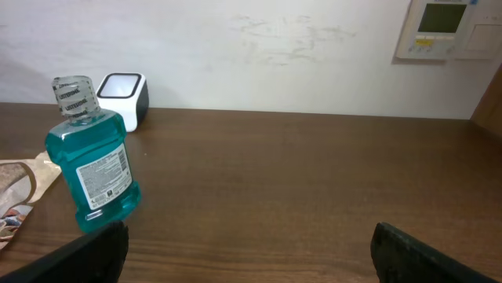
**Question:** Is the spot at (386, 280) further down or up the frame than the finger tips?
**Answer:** Down

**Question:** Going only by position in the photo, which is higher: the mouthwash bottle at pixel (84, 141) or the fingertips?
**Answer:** The mouthwash bottle at pixel (84, 141)

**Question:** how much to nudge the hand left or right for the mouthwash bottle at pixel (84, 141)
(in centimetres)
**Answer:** Left by 16.1cm

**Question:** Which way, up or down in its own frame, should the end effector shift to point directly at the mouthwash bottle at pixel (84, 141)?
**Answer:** Down

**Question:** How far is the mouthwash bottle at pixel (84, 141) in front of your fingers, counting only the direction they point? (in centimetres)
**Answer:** 15.1cm

